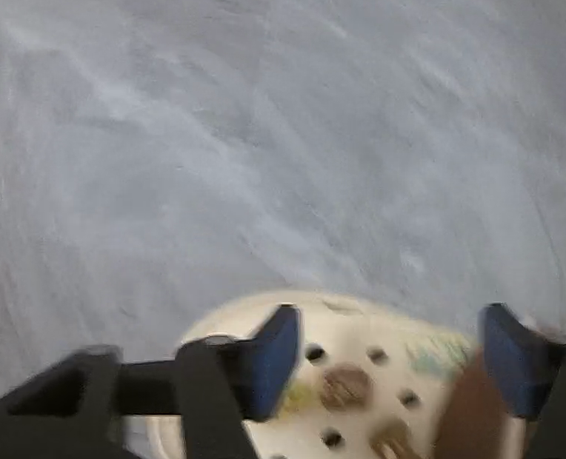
Work out how much farther pixel (494, 78) lies from the camera than pixel (401, 432) does. [cm] Digits only. 18.2
How much more remote from the camera is pixel (320, 84) than pixel (449, 446)? [cm] Digits only. 17.8
depth of pixel (112, 132)
[cm] Digits only. 32.6
In the actual world, pixel (82, 76) is how far from pixel (401, 432)? [cm] Digits only. 29.5
At what distance from the camera does pixel (135, 31) appear? [cm] Digits only. 36.3
Could you estimate how far pixel (82, 76) is from the camera? [cm] Digits only. 34.4
how far apart pixel (449, 446) and pixel (320, 84)
[cm] Digits only. 24.8
